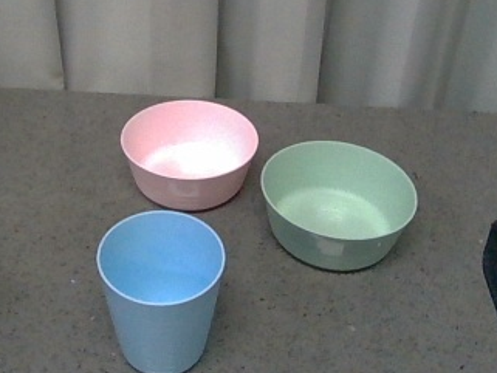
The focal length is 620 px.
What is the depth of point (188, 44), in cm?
65.8
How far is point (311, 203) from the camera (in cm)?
52.4
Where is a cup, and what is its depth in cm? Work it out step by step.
Position in the image: (161, 260)
Edges: (136, 367), (172, 210)
Apparent size = √((172 - 136)² + (367 - 210)²) = 161 px
Real size ≈ 9.8 cm
Depth = focal length × real size / apparent size = 620 × 9.8 / 161 = 37.7 cm
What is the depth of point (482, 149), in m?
0.599
